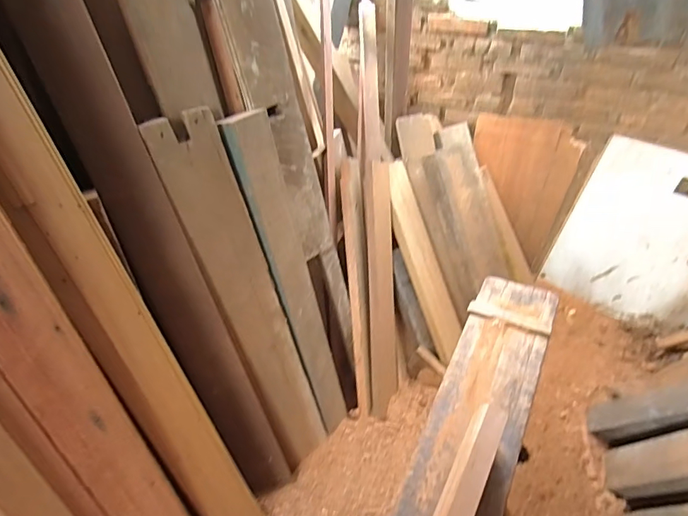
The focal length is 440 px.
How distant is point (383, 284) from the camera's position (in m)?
1.38

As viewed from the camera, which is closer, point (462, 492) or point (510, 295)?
point (462, 492)

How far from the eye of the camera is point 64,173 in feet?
2.25

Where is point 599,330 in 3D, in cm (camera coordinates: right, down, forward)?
(100.8, 28.7, 172.1)

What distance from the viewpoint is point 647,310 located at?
1.68m

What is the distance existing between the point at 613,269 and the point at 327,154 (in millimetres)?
1208

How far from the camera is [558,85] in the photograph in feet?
4.87

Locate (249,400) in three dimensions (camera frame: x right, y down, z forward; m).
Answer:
(-0.222, 0.334, 1.027)

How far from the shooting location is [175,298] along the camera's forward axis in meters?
0.90

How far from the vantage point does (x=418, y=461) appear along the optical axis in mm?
849

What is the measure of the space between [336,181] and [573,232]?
38.57 inches

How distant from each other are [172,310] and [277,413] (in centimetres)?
38.6

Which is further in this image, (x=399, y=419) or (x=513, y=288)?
(x=399, y=419)

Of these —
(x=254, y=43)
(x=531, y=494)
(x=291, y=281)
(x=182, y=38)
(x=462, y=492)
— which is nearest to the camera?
(x=462, y=492)

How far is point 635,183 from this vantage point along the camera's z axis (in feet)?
4.96

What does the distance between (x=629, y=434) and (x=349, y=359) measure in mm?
834

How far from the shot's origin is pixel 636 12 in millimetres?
1233

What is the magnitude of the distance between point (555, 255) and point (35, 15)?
172.7 centimetres

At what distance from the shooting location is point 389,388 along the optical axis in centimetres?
142.5

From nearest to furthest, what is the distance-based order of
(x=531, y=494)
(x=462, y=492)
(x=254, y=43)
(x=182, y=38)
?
1. (x=462, y=492)
2. (x=182, y=38)
3. (x=254, y=43)
4. (x=531, y=494)

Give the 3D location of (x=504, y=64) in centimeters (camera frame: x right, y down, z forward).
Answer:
(55.9, -67.3, 152.1)

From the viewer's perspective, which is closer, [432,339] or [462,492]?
[462,492]

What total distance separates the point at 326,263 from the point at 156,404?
56.7 cm
